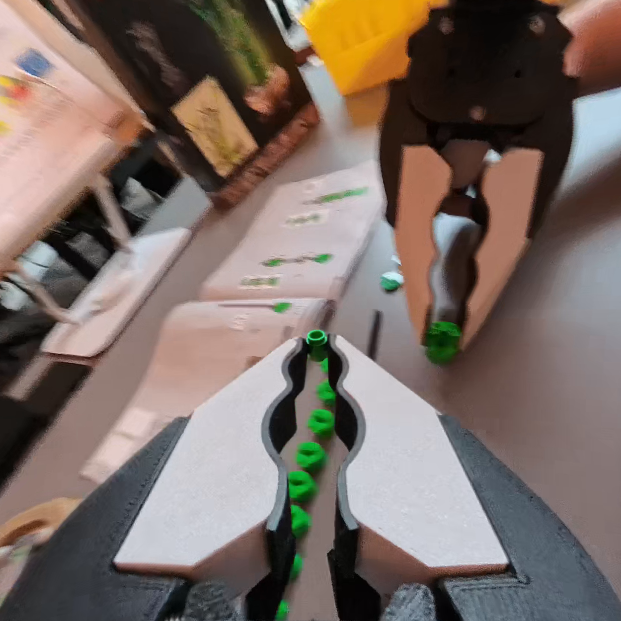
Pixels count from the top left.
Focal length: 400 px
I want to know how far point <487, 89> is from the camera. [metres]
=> Close to 0.209 m.
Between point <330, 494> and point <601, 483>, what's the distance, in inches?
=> I get 5.0 in.
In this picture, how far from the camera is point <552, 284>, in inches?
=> Roughly 9.2 in from the viewpoint.
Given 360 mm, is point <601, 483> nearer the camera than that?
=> yes
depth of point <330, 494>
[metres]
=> Around 0.207 m.
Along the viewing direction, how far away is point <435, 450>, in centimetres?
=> 8.1 cm.
